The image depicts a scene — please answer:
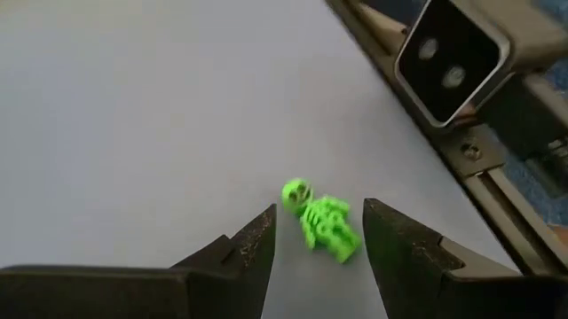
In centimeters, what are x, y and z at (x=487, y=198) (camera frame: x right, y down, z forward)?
(8.5, 1.5, 12.1)

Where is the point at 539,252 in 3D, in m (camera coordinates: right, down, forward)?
(0.097, 0.035, 0.110)

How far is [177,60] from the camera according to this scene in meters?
0.16

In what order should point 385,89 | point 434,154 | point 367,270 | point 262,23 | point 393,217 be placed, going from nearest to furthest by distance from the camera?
point 393,217
point 367,270
point 434,154
point 385,89
point 262,23

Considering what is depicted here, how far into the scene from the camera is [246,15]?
0.612 feet

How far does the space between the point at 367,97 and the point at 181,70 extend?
0.337 feet

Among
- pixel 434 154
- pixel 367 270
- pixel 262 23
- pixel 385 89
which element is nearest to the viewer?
pixel 367 270

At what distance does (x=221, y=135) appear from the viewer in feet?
0.45

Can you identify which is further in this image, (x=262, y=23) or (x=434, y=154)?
(x=262, y=23)

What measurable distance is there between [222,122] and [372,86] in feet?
0.27

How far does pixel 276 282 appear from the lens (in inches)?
4.05

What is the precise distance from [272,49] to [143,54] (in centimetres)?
7.5

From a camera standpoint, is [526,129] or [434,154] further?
[434,154]

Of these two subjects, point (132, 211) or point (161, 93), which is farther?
point (161, 93)

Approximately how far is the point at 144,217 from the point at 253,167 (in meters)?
0.05

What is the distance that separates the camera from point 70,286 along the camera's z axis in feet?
0.12

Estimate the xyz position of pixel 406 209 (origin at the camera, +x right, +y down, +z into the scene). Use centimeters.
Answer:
(5.0, 2.0, 11.9)

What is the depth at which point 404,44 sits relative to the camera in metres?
0.13

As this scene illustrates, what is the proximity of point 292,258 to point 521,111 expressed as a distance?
0.10 m

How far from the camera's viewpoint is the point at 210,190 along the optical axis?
0.12 meters

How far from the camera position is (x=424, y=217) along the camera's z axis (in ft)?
0.38

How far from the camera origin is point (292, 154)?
0.13 meters

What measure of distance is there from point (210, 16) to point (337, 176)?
0.14 metres
